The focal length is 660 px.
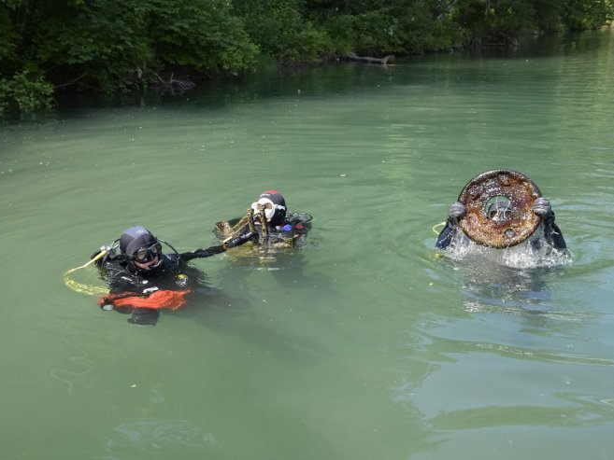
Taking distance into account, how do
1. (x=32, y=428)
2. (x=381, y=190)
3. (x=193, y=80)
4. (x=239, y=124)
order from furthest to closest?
(x=193, y=80) > (x=239, y=124) > (x=381, y=190) > (x=32, y=428)

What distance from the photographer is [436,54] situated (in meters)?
38.5

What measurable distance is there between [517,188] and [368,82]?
17.9m

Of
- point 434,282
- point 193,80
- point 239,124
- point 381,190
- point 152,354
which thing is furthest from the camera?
point 193,80

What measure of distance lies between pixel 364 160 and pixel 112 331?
259 inches

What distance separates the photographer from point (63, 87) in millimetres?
21230

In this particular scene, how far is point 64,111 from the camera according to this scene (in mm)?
17633

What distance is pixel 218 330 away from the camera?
5.48 meters

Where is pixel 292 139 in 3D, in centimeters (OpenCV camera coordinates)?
(-30, -181, 1309)

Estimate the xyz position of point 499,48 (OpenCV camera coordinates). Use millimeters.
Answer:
(12607, -11940, 43239)

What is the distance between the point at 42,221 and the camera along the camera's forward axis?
329 inches

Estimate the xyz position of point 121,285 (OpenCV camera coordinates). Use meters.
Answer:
(-1.63, 0.49, 5.74)

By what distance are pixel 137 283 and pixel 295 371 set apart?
1.78 m

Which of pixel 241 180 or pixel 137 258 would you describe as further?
pixel 241 180

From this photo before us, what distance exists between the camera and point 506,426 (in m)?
4.14

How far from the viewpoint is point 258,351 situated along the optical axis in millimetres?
5134

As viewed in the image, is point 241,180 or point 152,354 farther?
point 241,180

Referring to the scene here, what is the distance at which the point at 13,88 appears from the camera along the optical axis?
58.2 ft

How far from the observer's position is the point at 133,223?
8.20 metres

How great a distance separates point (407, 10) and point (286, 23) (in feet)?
33.6

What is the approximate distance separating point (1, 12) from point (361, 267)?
16.2 m

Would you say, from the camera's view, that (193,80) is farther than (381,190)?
Yes

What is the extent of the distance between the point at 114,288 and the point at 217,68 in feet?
64.7
